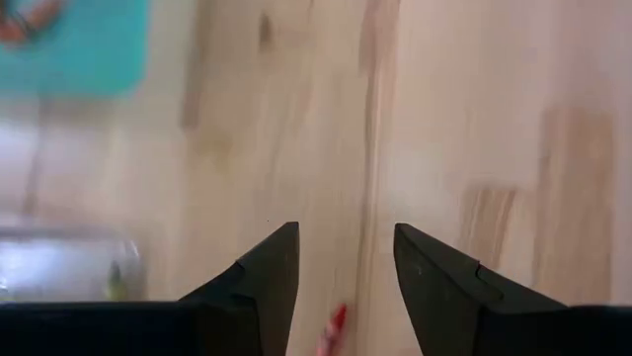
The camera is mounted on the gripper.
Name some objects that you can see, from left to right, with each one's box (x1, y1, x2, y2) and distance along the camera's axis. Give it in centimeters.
teal mat: [0, 0, 149, 97], 20.8 cm
clear plastic container: [0, 227, 143, 303], 19.8 cm
green object: [107, 262, 128, 302], 19.4 cm
orange object: [317, 304, 348, 356], 18.6 cm

